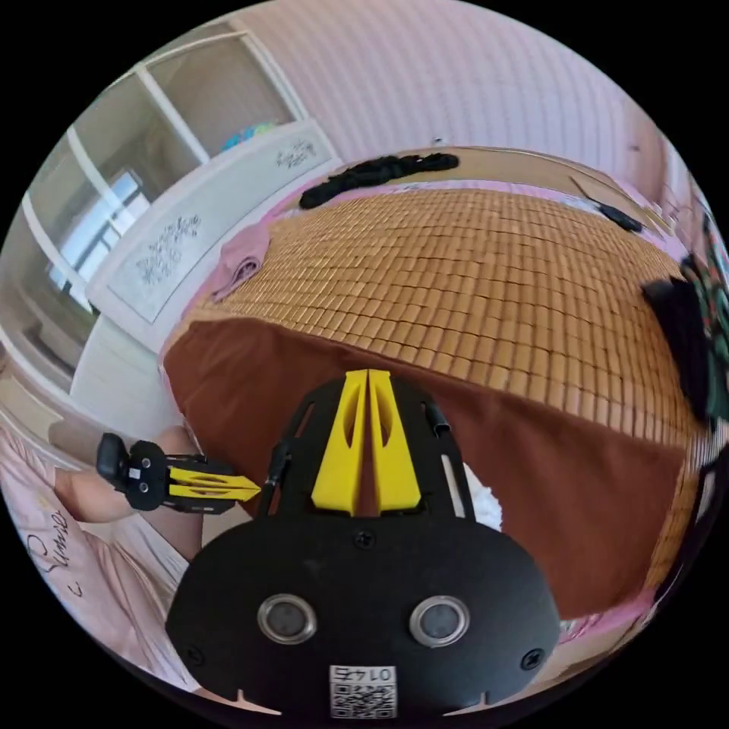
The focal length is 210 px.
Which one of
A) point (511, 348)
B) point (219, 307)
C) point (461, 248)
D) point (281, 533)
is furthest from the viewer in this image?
point (219, 307)

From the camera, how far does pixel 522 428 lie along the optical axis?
0.18 metres

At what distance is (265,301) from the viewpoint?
1.601ft

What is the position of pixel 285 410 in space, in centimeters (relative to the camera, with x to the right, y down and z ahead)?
(-11.0, 5.2, 27.5)

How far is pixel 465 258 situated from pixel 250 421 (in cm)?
44.8

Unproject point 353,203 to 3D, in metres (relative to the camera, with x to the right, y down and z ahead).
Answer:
(-0.044, -0.617, 0.633)

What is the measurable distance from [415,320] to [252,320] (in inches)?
12.29

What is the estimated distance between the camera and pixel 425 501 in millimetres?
57

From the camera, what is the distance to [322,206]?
75.8 cm

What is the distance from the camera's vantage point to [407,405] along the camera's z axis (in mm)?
91

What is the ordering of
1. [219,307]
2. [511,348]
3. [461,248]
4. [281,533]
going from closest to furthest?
1. [281,533]
2. [511,348]
3. [461,248]
4. [219,307]

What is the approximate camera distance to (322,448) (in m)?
0.07

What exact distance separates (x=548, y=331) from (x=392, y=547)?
305mm

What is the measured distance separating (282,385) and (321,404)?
229mm

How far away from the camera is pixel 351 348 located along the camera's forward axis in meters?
0.29

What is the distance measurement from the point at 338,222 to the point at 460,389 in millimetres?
640

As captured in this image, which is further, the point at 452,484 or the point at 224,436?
the point at 224,436

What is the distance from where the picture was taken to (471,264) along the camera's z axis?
311 mm

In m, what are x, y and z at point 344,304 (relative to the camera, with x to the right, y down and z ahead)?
(-0.038, -0.122, 0.369)

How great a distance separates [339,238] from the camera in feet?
1.68

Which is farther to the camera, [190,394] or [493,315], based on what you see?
[190,394]

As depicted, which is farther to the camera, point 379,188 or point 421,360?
point 379,188

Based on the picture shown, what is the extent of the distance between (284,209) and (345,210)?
26.70 inches
